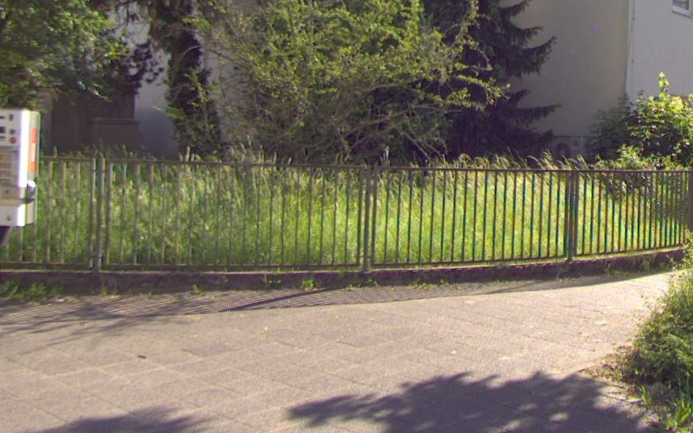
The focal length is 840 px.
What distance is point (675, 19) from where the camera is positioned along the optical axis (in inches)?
801

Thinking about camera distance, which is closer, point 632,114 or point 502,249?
point 502,249

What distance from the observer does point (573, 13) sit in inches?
790

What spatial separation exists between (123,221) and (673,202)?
864cm

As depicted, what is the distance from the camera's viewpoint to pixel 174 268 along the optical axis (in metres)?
9.12

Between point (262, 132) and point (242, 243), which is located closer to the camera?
point (242, 243)

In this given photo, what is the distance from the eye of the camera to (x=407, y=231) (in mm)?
9761

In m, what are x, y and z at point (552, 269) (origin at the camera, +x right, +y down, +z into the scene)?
(2.38, 0.61, 9.54)

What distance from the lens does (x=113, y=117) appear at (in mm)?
31735

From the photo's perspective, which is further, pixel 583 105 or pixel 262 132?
pixel 583 105

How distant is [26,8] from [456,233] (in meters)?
8.19

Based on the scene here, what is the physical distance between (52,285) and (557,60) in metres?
15.0

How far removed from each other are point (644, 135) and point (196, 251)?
10941 millimetres

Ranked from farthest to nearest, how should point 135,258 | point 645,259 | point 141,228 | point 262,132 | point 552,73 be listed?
point 552,73 → point 262,132 → point 645,259 → point 141,228 → point 135,258

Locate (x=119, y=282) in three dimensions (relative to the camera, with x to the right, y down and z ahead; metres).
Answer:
(-2.10, 0.58, 8.65)

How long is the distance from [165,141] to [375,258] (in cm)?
2646

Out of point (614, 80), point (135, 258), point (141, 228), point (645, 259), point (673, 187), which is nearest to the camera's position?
point (135, 258)

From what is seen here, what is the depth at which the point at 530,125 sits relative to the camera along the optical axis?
2132 cm

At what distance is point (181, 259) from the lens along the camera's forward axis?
29.7 feet

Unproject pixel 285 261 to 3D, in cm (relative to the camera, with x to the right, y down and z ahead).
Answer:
(-58, 43, 891)

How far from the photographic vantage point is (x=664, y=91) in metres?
17.2

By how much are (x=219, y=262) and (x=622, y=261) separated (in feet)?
15.7

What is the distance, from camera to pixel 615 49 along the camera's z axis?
1926 cm
